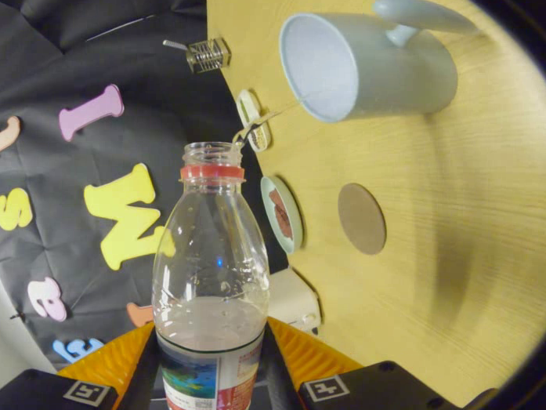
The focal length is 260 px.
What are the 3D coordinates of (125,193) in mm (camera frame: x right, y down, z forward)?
(-490, -52, 762)

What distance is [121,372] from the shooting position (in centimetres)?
6.7

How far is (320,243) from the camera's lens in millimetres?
534

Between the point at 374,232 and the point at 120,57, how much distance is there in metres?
1.075

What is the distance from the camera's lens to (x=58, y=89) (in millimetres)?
688

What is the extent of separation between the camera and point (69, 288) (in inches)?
29.76

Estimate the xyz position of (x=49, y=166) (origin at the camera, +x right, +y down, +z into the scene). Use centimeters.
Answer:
(-85.3, -19.8, 71.6)

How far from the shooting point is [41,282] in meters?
0.737

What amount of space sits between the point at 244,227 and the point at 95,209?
2.908 feet

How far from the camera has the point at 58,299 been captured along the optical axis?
0.750m

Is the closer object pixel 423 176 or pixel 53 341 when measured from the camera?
pixel 423 176

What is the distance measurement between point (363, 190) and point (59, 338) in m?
1.411

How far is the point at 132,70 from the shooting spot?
29.02 inches

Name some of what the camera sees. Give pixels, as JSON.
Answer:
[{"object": "wooden table", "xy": [482, 241]}]

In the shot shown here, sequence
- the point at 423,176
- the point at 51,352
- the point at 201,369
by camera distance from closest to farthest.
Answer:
the point at 201,369
the point at 423,176
the point at 51,352

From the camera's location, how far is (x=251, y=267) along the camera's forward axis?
10.9 centimetres

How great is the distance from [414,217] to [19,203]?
1.310 m

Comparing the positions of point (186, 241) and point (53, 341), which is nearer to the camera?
point (186, 241)
